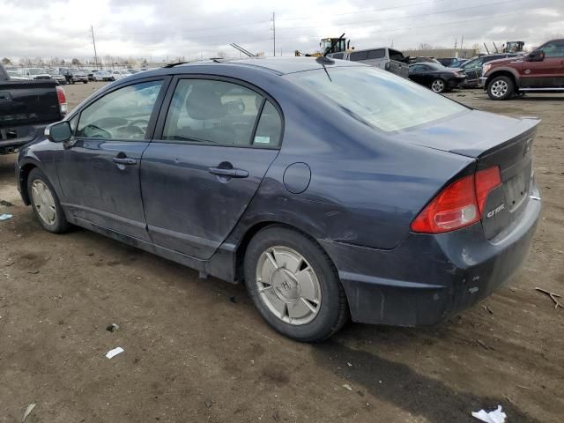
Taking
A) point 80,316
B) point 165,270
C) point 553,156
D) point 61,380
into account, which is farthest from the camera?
point 553,156

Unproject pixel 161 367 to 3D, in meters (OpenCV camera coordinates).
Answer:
(-0.69, 0.90, 2.64)

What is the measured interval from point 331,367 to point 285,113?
147 centimetres

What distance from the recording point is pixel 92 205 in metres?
3.96

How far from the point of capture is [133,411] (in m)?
2.32

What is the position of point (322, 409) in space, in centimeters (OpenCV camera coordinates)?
(20, 99, 229)

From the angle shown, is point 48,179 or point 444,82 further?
point 444,82

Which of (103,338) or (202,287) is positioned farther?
(202,287)

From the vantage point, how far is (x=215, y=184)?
285 centimetres

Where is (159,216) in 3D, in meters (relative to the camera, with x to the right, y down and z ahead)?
(-0.89, 0.04, 3.32)

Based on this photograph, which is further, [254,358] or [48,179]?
[48,179]

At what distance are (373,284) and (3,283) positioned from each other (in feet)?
10.0

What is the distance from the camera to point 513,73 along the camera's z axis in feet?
50.3

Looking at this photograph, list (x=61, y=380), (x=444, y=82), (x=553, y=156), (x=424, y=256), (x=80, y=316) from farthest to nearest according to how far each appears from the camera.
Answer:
(x=444, y=82), (x=553, y=156), (x=80, y=316), (x=61, y=380), (x=424, y=256)

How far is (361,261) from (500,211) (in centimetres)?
78

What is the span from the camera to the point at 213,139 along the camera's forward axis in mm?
2967

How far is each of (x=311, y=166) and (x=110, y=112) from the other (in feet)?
7.04

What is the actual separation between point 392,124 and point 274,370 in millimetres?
1540

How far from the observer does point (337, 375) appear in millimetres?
2527

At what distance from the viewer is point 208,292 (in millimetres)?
3504

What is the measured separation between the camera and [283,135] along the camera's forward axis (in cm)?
262

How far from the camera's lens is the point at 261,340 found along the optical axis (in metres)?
2.86
